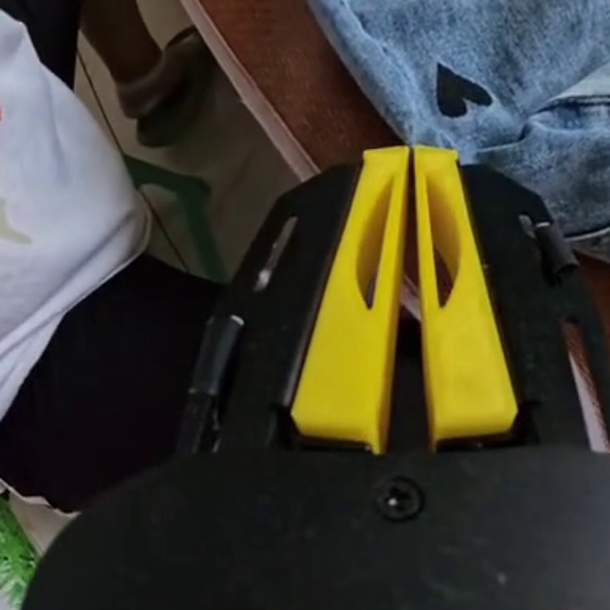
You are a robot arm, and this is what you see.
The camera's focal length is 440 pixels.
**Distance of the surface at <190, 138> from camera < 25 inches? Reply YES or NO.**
NO

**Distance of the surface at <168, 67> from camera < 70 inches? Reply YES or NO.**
YES

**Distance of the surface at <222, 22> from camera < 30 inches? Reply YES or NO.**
YES

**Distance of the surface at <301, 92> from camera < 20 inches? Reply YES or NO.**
YES

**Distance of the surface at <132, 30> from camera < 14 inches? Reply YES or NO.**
NO

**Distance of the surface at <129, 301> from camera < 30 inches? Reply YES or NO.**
YES

